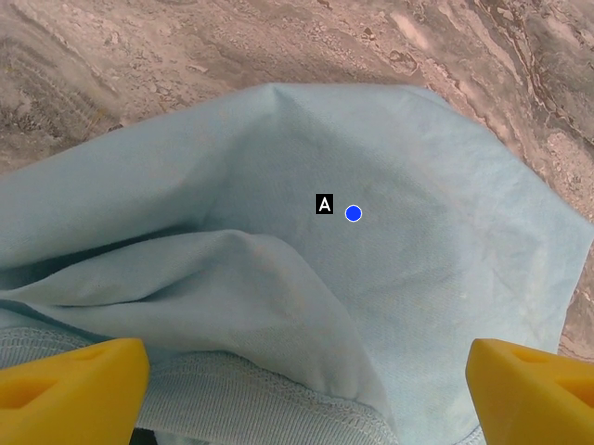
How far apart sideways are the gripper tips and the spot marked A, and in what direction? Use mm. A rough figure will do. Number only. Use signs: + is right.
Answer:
19
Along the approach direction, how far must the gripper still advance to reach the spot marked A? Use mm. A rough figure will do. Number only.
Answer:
65
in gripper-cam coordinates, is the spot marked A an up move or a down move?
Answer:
up
